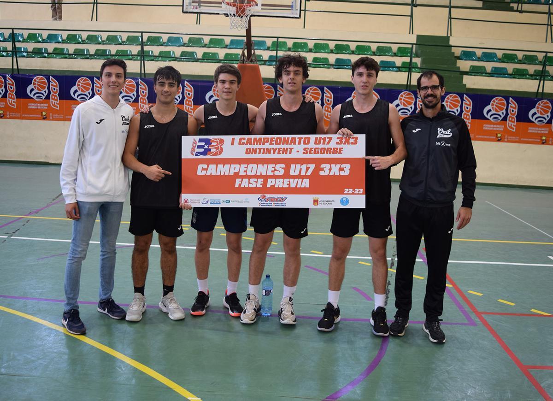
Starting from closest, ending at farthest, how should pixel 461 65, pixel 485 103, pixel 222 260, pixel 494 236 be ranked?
pixel 222 260 → pixel 494 236 → pixel 485 103 → pixel 461 65

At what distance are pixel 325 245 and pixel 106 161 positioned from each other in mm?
3846

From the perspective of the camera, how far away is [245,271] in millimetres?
5855

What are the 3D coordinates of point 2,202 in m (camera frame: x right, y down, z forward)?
(-5.19, 0.04, 9.02)

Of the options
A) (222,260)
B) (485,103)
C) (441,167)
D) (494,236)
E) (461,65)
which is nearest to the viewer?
(441,167)

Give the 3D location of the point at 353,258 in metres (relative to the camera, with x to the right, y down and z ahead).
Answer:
(1.06, 0.80, 6.58)

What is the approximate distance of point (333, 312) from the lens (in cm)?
445

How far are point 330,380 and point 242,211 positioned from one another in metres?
1.77

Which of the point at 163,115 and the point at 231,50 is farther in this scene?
the point at 231,50

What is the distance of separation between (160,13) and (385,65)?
890 centimetres

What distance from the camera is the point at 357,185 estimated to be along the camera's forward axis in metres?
4.27

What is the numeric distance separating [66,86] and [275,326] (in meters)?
12.3

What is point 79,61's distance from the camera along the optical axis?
615 inches

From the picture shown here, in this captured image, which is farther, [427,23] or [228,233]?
[427,23]

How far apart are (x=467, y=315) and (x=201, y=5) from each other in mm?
7708

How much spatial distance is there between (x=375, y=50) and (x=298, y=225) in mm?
14210

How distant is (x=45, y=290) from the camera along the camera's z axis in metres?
4.98

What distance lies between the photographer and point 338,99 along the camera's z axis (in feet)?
44.5

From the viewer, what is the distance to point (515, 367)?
3809 mm

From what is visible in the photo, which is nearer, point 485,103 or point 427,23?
point 485,103

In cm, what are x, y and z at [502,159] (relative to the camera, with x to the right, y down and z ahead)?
(667, -122, 1410)

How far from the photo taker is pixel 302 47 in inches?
646

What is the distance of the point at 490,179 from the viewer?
14266mm
